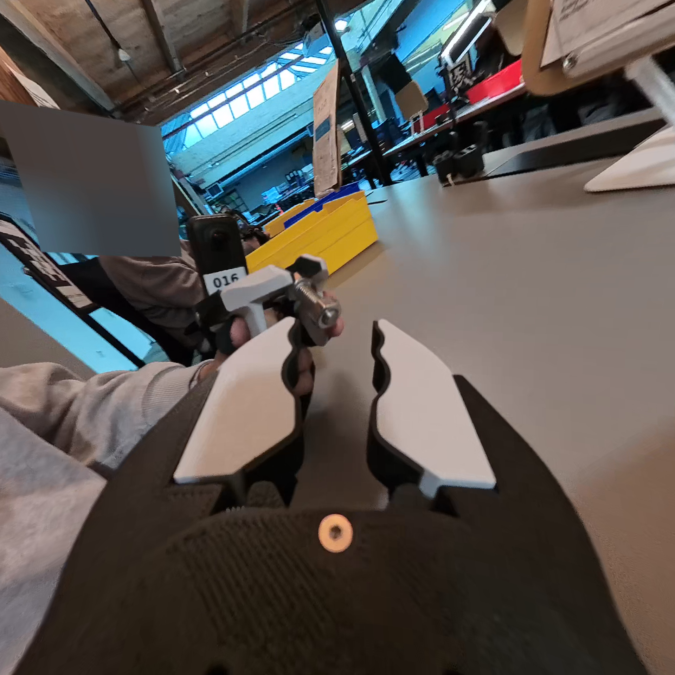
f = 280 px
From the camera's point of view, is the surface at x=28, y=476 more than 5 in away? Yes.
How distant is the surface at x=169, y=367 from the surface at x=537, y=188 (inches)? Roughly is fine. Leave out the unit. 22
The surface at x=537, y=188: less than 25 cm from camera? No.
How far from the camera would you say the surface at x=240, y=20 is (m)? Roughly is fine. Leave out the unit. 4.29
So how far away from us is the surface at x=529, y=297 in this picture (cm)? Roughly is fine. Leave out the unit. 26
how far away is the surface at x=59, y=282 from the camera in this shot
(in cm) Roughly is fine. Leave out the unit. 76
